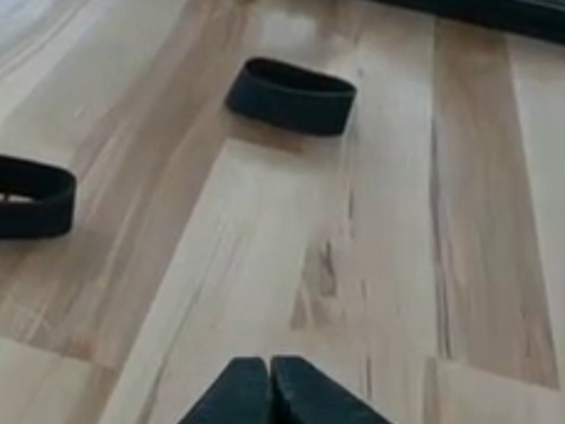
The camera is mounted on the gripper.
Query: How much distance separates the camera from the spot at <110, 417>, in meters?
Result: 0.214 meters
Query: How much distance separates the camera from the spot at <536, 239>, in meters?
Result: 0.331 meters
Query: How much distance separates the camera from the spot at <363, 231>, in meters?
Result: 0.311 meters
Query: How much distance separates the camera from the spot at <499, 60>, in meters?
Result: 0.474 meters
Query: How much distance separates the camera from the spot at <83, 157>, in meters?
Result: 0.313 meters
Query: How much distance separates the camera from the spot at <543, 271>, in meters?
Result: 0.315 meters
